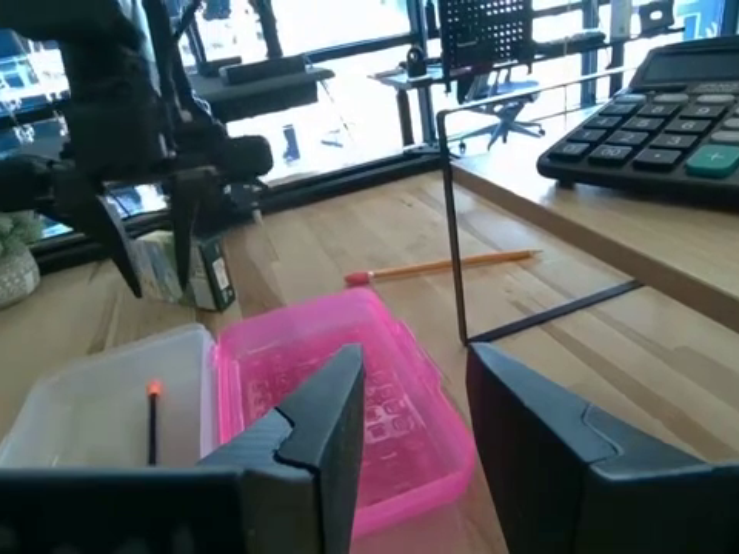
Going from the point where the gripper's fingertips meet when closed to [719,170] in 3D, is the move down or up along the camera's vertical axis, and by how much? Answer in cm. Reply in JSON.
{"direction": "up", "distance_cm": 6.2}

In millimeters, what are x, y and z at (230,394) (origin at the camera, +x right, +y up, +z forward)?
(-101, -86, 365)

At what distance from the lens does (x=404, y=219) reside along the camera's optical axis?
638 millimetres

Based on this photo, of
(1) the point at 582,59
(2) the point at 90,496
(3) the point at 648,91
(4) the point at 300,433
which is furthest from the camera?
(1) the point at 582,59

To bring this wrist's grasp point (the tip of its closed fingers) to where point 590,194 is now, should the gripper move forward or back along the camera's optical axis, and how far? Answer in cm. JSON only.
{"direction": "forward", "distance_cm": 12.7}

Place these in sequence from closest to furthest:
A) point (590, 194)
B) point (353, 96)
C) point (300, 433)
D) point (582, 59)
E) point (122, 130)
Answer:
point (300, 433), point (590, 194), point (122, 130), point (582, 59), point (353, 96)

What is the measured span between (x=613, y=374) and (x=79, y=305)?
54.7 centimetres

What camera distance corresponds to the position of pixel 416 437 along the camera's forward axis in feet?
1.020

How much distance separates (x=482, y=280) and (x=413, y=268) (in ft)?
0.238

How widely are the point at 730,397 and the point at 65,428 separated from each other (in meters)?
0.456

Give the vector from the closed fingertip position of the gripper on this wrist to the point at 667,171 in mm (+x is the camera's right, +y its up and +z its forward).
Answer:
(117, 65, 105)

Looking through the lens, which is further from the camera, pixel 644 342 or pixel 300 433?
pixel 644 342

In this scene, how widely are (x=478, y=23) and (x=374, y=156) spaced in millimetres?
1857

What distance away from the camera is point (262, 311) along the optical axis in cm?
49.1

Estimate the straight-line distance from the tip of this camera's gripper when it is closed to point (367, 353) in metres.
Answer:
0.288

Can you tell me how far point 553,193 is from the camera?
245mm

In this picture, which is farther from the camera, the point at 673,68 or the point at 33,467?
the point at 33,467

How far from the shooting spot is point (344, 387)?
82 mm

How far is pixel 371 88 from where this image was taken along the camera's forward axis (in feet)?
11.009

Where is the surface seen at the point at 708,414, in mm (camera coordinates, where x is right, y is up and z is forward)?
(202, -82, 291)

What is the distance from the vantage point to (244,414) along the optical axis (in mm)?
356

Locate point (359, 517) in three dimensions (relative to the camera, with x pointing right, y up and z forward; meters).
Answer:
(-0.005, -0.117, 0.242)

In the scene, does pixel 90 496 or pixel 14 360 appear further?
pixel 14 360

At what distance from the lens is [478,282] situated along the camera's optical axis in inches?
18.52

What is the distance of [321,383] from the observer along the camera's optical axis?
0.084 meters

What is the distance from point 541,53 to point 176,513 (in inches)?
114.34

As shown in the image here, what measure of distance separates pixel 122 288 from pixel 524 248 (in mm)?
457
